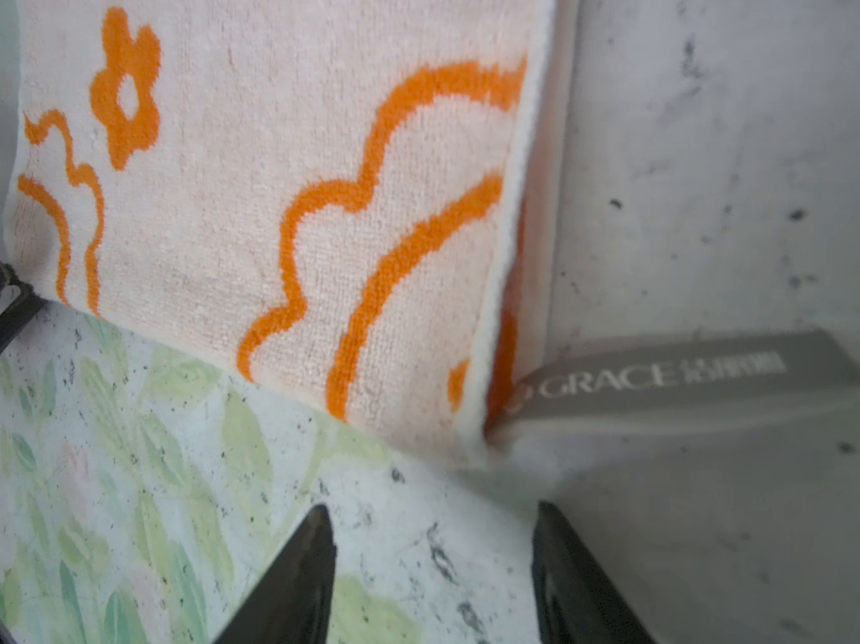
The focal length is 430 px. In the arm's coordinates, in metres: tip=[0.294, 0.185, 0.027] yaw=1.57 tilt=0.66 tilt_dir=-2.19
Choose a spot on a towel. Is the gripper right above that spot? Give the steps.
Towel: at (297, 47)
Spot straight below the gripper: (460, 493)
Error right in the picture: about -0.042 m
Error up in the picture: about 0.104 m
Picture right, in the arm's axes = (cos(yaw), sin(yaw)) = (cos(1.57), sin(1.57)) = (0.001, 1.000)
Picture up, in the arm's axes = (-sin(yaw), cos(yaw)) = (-1.000, 0.001)
Move = error right * picture right + error up * picture up = -0.042 * (0.001, 1.000) + 0.104 * (-1.000, 0.001) = (-0.104, -0.042) m
Goal = tip + move = (0.294, 0.185) + (-0.104, -0.042) = (0.190, 0.143) m
Length of the move = sqrt((-0.104)^2 + (-0.042)^2) = 0.112 m
Lined up (within 0.02 m)? 0.112 >= 0.02, so no
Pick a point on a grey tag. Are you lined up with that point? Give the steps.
Grey tag: at (762, 373)
Spot straight below the gripper: (460, 493)
Error right in the picture: about 0.058 m
Error up in the picture: about 0.038 m
Picture right, in the arm's axes = (cos(yaw), sin(yaw)) = (cos(1.57), sin(1.57)) = (0.001, 1.000)
Picture up, in the arm's axes = (-sin(yaw), cos(yaw)) = (-1.000, 0.001)
Move = error right * picture right + error up * picture up = 0.058 * (0.001, 1.000) + 0.038 * (-1.000, 0.001) = (-0.038, 0.058) m
Goal = tip + move = (0.294, 0.185) + (-0.038, 0.058) = (0.256, 0.243) m
Length of the move = sqrt((-0.038)^2 + 0.058^2) = 0.069 m
Lined up (within 0.02 m)? 0.069 >= 0.02, so no
